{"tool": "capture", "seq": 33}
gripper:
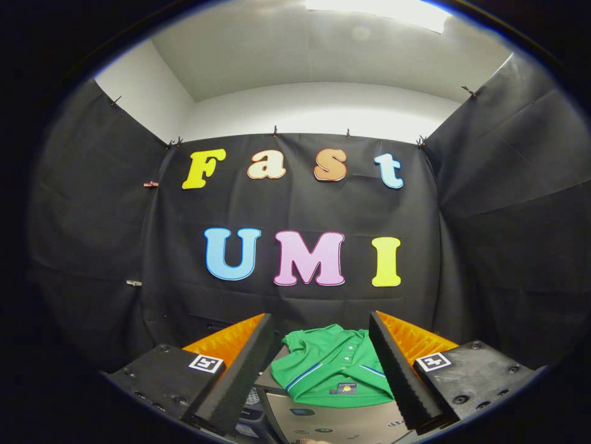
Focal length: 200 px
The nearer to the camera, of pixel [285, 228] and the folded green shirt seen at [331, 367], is the folded green shirt seen at [331, 367].
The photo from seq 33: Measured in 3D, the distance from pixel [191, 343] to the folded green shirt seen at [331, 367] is 1.001 meters.
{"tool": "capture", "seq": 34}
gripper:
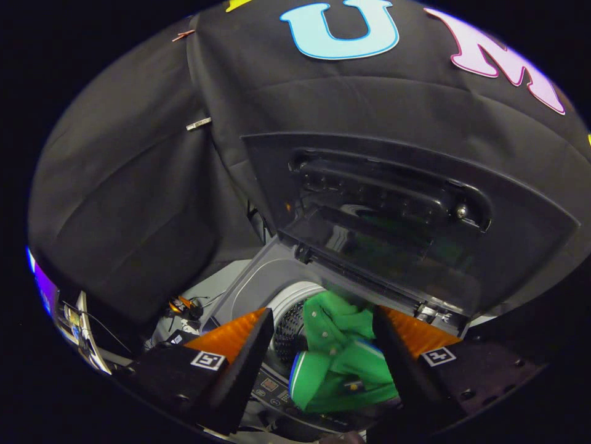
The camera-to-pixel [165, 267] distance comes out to 0.909 meters.
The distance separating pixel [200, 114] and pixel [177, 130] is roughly 0.121 meters.
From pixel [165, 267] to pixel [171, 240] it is 0.194 meters.
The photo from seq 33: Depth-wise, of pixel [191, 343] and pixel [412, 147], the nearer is pixel [191, 343].
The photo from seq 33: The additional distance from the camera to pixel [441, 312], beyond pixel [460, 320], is 0.125 meters.
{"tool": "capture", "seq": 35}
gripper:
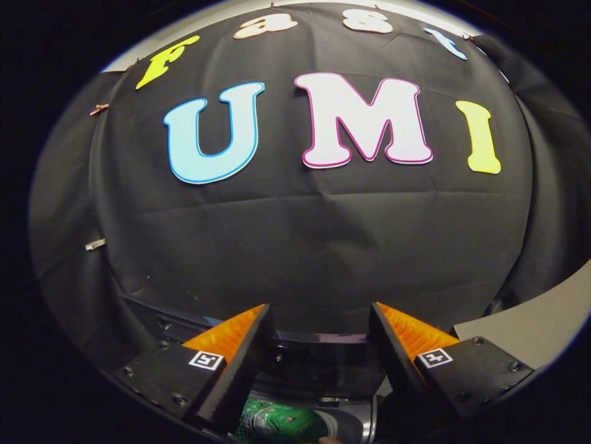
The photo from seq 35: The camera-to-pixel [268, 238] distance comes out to 0.518 meters.
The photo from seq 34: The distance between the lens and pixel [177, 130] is 0.642 meters.
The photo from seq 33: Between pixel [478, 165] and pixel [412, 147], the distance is 0.645 meters.
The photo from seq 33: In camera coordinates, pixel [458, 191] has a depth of 0.774 meters.
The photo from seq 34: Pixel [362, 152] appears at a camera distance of 0.137 meters.
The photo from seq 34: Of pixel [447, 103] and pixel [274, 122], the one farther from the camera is pixel [274, 122].
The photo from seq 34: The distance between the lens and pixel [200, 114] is 0.666 meters.
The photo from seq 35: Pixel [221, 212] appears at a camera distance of 0.514 meters.
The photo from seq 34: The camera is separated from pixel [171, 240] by 0.877 meters.
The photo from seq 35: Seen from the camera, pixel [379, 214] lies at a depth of 0.469 meters.
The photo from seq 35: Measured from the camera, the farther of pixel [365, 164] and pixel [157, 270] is pixel [157, 270].
